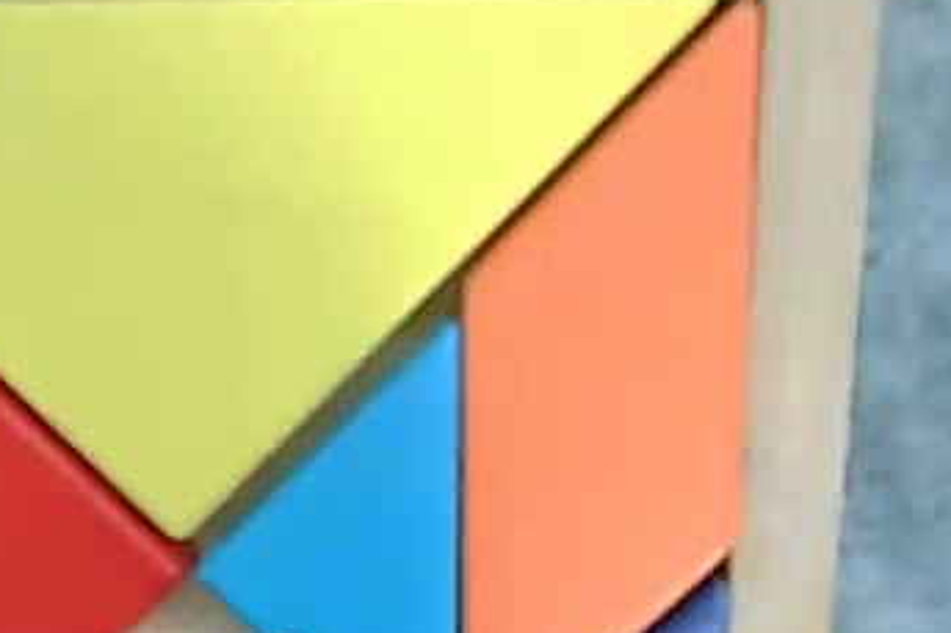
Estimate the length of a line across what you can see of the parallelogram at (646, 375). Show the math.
Actual size ≈ 2.6 cm
Edge pixels: (464, 367), (746, 380)
Apparent size = √((746 − 464)² + (380 − 367)²) = 282 px
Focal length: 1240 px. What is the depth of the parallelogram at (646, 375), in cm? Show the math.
Depth = focal length × actual size ÷ apparent size = 1240 × 2.6 ÷ 282 = 11.4 cm
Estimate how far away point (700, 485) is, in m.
0.116
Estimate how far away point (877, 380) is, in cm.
11.9
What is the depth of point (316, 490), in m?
0.118
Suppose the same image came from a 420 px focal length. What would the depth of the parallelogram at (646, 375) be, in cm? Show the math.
Depth = focal length × actual size ÷ apparent size = 420 × 2.6 ÷ 282 = 3.9 cm
